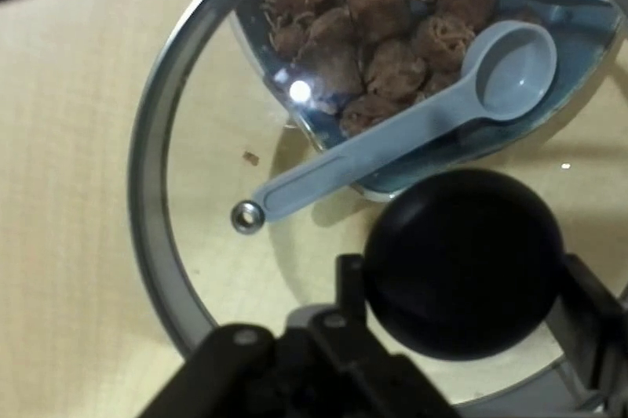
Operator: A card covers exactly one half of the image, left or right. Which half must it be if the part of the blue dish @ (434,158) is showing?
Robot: left
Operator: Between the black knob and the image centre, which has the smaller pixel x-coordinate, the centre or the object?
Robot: the centre
